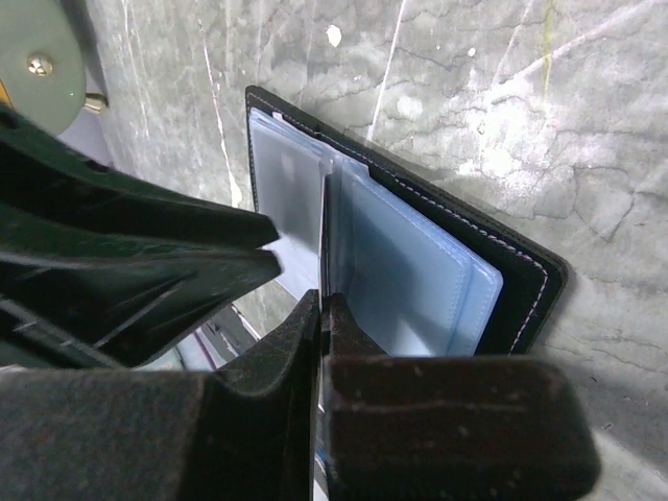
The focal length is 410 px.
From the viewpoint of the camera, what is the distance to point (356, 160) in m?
0.145

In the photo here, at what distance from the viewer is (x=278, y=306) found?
27.6 cm

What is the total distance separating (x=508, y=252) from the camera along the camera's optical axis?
105 mm

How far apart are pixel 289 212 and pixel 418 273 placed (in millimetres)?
83

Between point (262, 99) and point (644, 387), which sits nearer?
point (644, 387)

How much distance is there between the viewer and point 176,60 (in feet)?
0.860

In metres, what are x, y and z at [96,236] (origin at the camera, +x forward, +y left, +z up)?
(0.147, 0.089, 0.004)

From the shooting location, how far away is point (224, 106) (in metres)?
0.229

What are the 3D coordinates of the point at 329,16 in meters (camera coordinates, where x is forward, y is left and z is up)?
(0.135, 0.004, 0.077)

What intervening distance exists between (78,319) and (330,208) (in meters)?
0.108

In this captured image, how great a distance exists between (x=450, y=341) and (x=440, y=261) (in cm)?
2.6

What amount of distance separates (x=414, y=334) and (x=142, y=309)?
0.365 ft

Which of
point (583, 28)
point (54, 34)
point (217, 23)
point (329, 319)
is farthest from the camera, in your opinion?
point (54, 34)

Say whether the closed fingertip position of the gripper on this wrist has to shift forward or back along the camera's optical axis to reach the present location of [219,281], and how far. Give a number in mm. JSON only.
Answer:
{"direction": "forward", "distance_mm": 30}

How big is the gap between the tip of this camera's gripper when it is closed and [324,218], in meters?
0.032

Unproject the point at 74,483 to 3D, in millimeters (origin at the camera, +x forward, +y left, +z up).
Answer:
(28, 19, -16)

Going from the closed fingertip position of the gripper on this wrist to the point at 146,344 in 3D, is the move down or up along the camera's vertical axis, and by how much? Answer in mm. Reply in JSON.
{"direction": "down", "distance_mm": 26}

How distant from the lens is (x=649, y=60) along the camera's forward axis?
0.238 feet

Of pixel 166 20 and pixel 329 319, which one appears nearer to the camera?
pixel 329 319

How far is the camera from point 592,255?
0.093 m

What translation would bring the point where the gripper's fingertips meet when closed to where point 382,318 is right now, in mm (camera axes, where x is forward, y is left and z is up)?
(6, -19, -10)

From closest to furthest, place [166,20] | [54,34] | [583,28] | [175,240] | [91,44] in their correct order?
[583,28], [175,240], [166,20], [54,34], [91,44]

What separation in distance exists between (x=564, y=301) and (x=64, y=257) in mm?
153

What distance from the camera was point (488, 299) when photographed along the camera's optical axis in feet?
0.346

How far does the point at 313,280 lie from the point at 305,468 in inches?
5.04

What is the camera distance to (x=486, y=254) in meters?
0.110
